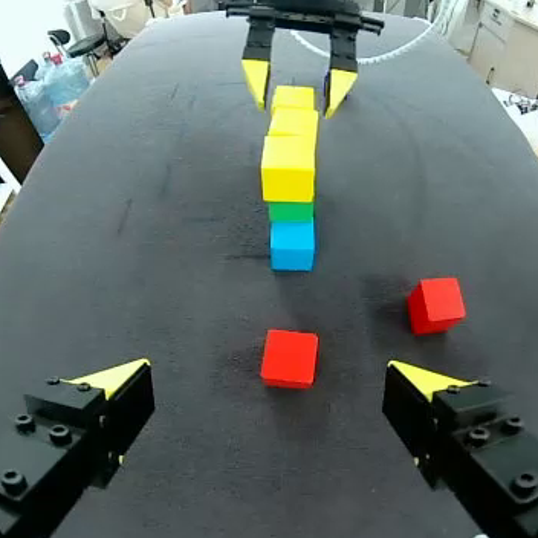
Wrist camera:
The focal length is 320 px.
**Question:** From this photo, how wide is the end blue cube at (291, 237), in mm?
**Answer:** 29 mm

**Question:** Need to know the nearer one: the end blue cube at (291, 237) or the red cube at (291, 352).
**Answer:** The red cube

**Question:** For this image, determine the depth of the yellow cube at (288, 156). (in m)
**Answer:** 0.181 m

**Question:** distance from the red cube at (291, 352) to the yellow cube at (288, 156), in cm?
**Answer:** 11.4 cm

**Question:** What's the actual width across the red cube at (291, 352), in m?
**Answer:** 0.031 m

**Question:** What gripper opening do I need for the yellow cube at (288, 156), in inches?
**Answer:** 1.2 in

